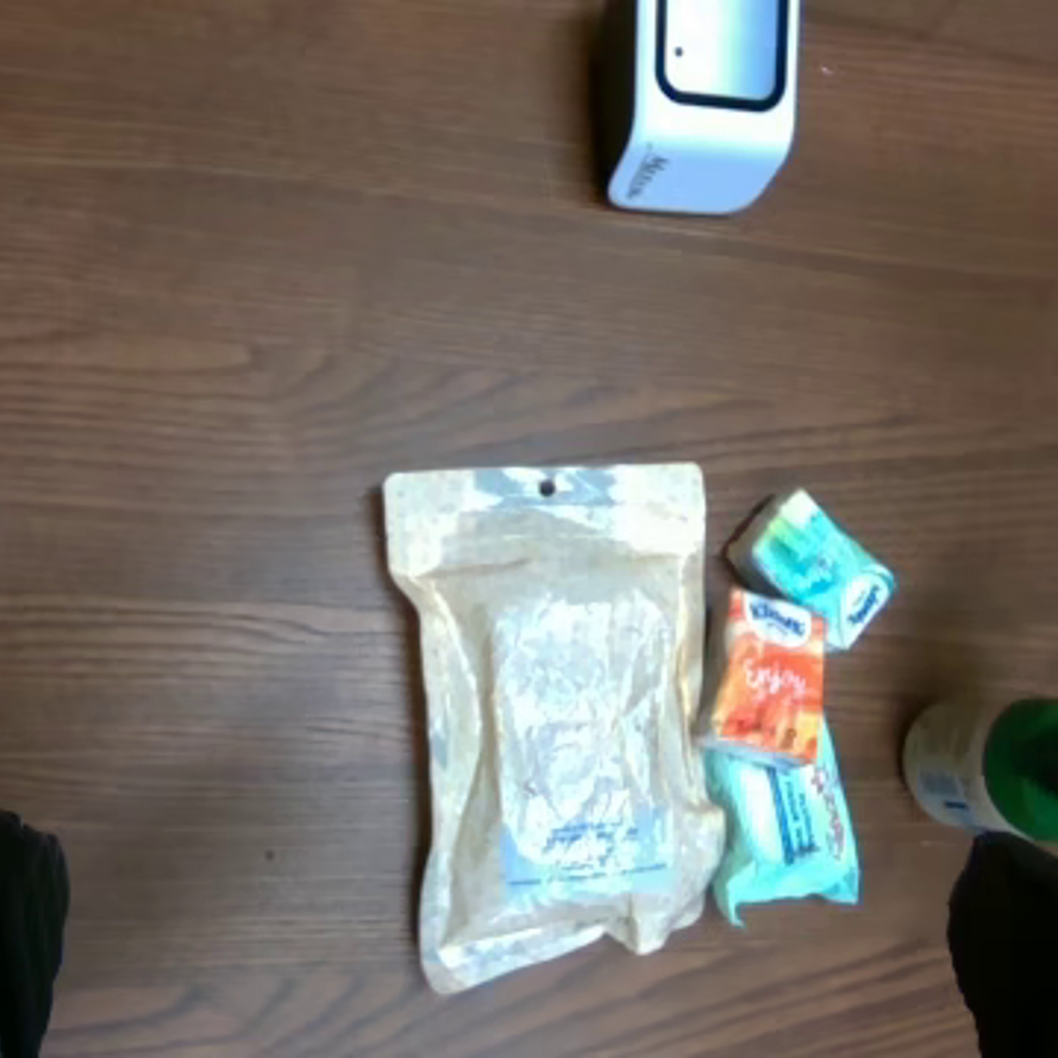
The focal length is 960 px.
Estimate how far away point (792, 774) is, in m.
0.459
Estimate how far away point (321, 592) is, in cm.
44.3
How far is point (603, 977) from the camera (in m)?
0.447
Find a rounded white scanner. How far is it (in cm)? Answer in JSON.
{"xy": [700, 57], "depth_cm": 46.7}
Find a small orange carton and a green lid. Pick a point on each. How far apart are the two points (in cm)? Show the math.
Small orange carton: at (765, 721), depth ≈ 43.6 cm
Green lid: at (1038, 812), depth ≈ 42.6 cm
Gap across the image ≈ 12.7 cm
Depth gap = 43.6 - 42.6 = 1.0 cm
Distance = √(gap across the image² + depth gap²) = √(12.7² + 1.0²) = 12.7 cm
